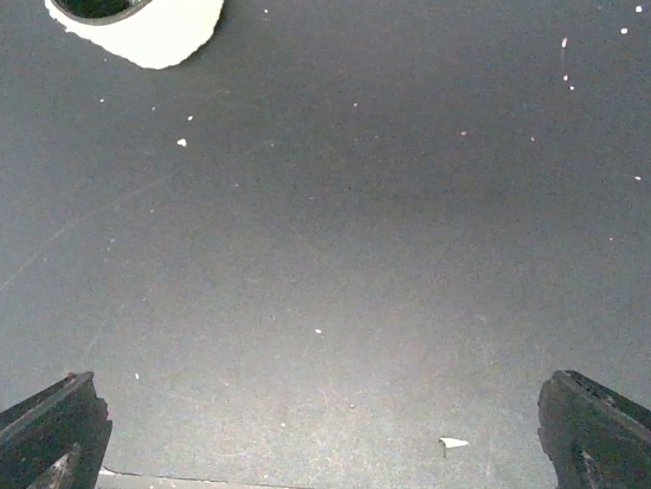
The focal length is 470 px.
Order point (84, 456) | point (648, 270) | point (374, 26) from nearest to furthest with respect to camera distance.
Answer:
point (84, 456), point (648, 270), point (374, 26)

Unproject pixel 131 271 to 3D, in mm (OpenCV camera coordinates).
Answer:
(-135, 19, 318)

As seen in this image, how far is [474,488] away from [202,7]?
0.328m

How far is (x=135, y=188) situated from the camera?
32.4cm

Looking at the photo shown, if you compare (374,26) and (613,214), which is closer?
(613,214)

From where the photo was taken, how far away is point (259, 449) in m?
0.284

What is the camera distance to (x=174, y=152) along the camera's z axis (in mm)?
319

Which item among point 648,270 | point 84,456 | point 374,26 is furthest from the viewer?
point 374,26

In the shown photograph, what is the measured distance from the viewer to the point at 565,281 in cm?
25.3

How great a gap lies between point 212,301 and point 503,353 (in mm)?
178

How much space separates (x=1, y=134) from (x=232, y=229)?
223 mm

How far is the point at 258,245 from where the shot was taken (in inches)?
11.70

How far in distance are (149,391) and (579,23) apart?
1.139ft

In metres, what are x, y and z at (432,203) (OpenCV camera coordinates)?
(0.063, -0.024, 0.274)

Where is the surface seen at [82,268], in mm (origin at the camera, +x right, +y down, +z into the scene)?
(-176, 17, 328)

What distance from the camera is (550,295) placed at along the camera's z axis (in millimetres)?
254

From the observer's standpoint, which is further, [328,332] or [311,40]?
[311,40]

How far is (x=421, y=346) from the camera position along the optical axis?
0.268 m

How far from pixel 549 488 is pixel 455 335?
3.53 inches

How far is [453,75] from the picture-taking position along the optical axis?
27.8cm

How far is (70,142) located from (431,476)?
1.103 feet

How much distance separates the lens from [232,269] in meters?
0.300

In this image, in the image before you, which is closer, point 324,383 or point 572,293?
point 572,293
